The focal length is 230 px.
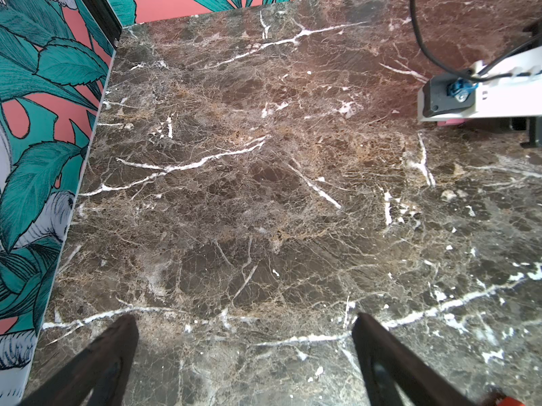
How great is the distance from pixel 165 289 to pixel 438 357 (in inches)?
11.33

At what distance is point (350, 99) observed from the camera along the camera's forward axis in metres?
0.345

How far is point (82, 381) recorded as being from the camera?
60mm

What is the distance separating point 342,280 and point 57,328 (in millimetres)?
338

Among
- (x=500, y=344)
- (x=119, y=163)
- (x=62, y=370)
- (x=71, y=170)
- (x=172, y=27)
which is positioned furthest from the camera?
(x=172, y=27)

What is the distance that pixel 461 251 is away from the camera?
27.5cm

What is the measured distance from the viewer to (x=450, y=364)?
0.791ft

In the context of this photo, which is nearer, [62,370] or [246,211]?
[62,370]

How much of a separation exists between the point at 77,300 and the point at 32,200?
0.497 feet

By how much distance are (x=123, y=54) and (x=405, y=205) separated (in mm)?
524

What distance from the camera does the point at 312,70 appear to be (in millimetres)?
365

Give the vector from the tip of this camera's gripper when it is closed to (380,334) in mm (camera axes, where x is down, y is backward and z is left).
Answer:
(-6, 11, -49)

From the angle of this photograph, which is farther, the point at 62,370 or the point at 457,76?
the point at 457,76

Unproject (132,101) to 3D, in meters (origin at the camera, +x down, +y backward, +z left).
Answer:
(-0.162, -0.357, 0.236)

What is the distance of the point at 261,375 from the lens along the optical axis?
23.5 centimetres

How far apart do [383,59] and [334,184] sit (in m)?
0.216

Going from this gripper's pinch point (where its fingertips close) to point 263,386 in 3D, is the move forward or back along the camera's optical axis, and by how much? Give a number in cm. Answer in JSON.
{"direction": "forward", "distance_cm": 13.6}

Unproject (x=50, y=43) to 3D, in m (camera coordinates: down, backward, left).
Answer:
(-0.237, -0.313, 0.349)

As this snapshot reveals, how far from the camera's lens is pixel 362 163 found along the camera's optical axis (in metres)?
0.311

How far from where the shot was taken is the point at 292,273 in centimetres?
26.7

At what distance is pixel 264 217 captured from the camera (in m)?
0.289

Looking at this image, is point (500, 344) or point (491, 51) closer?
point (500, 344)

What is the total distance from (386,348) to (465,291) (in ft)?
0.803

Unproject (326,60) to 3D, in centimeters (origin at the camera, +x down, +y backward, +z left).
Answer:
(-21.4, -37.1, -8.6)

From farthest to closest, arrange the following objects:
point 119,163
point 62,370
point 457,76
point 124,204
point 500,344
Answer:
1. point 119,163
2. point 124,204
3. point 500,344
4. point 457,76
5. point 62,370

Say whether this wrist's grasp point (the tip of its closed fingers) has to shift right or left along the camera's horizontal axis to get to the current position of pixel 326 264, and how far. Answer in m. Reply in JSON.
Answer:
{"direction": "right", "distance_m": 0.073}

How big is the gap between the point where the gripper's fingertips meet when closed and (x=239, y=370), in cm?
18.2
